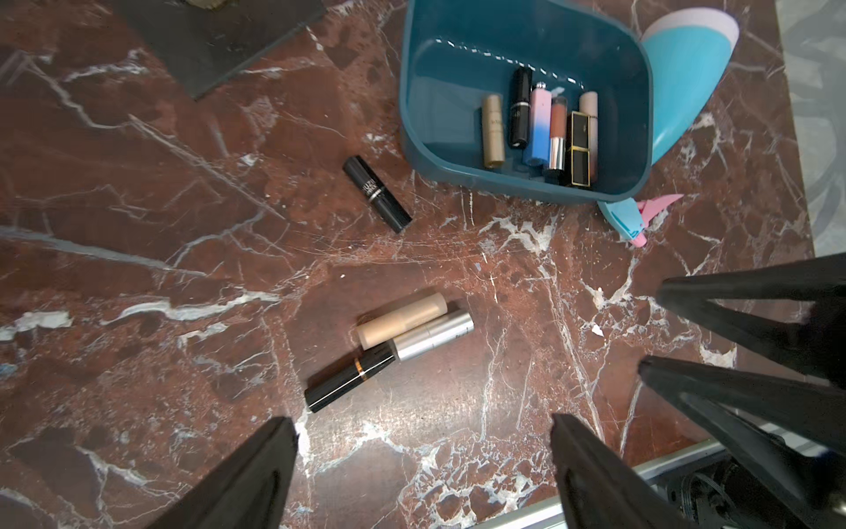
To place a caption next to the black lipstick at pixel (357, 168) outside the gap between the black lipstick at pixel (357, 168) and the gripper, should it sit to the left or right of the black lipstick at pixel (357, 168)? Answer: left
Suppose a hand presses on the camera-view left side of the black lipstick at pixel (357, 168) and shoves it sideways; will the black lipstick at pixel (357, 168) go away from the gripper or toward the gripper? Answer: toward the gripper
